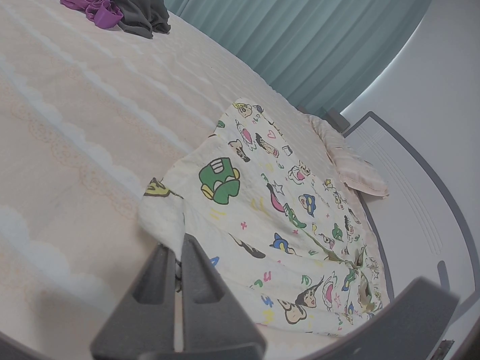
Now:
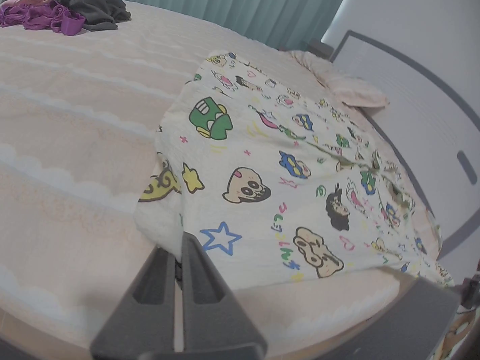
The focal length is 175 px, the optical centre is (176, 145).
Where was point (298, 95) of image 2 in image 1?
[308, 171]
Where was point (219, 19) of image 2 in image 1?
[252, 61]
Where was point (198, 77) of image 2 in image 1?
[222, 125]
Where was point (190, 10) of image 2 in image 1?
[227, 42]
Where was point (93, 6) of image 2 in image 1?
[136, 6]
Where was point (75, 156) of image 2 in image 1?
[40, 200]
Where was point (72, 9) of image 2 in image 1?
[114, 1]
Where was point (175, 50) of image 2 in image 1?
[202, 84]
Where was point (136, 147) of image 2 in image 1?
[118, 211]
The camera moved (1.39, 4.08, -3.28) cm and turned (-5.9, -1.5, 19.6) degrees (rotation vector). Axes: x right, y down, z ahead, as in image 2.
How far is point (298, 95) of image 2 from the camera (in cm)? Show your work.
Same point in image 1: (308, 171)
Lens distortion: too large to triangulate
Depth by eye ≈ 36.4 cm
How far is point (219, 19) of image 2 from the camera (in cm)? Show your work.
Same point in image 1: (252, 61)
Lens distortion: too large to triangulate
Depth by eye ≈ 126.3 cm
